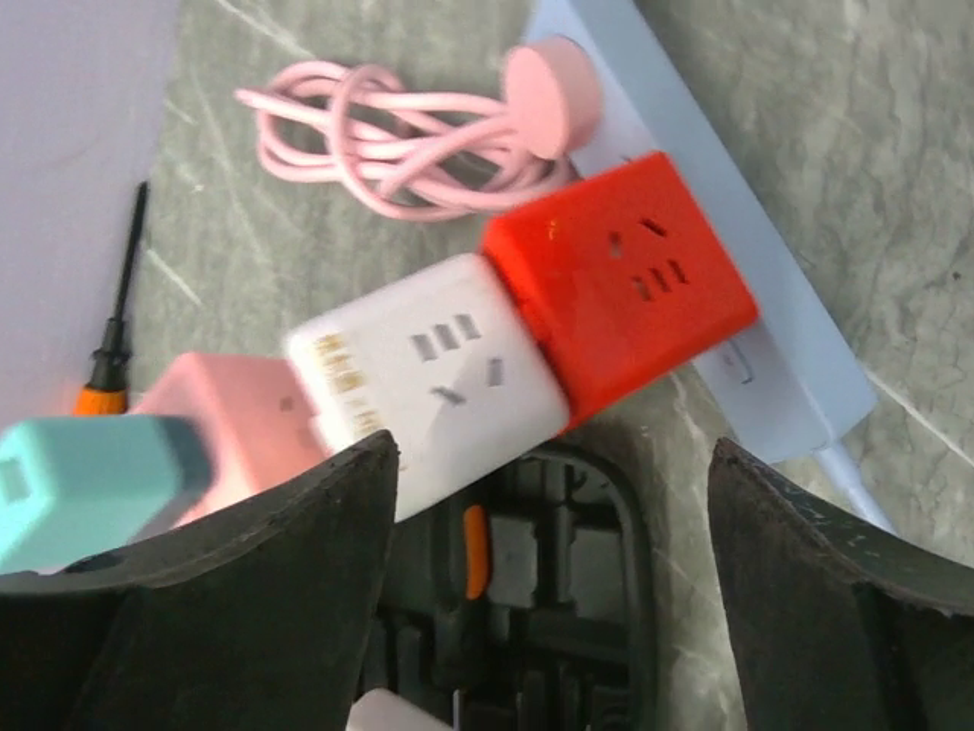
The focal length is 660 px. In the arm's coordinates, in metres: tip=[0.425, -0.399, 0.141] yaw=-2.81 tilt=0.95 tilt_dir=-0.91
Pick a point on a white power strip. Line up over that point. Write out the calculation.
White power strip: at (784, 379)
Spot straight below the gripper: (689, 412)
Gap right in the image ~ 0.042 m
Gap up in the image ~ 0.014 m
Image right, in the arm's axes = (cos(yaw), sin(yaw)) = (cos(-2.81), sin(-2.81)) = (-0.946, -0.326)
Image up, in the arm's axes = (-sin(yaw), cos(yaw)) = (0.326, -0.946)
Move = gap right * image right + gap up * image up = 0.042 * (-0.946, -0.326) + 0.014 * (0.326, -0.946) = (-0.035, -0.027) m
Target = tip + move = (0.425, -0.399) + (-0.035, -0.027) = (0.390, -0.426) m
Distance to move = sqrt((-0.035)**2 + (-0.027)**2) = 0.044 m
Lined up already (within 0.02 m)? 0.044 >= 0.02, so no
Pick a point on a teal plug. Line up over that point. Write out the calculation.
Teal plug: at (76, 478)
Spot straight below the gripper: (689, 412)
Gap right in the image ~ -0.114 m
Gap up in the image ~ -0.012 m
Image right, in the arm's axes = (cos(yaw), sin(yaw)) = (cos(-2.81), sin(-2.81)) = (-0.946, -0.326)
Image up, in the arm's axes = (-sin(yaw), cos(yaw)) = (0.326, -0.946)
Move = gap right * image right + gap up * image up = -0.114 * (-0.946, -0.326) + (-0.012) * (0.326, -0.946) = (0.104, 0.049) m
Target = tip + move = (0.425, -0.399) + (0.104, 0.049) = (0.529, -0.350) m
Distance to move = sqrt(0.104**2 + 0.049**2) = 0.115 m
Lined up already (within 0.02 m)? 0.115 >= 0.02, so no
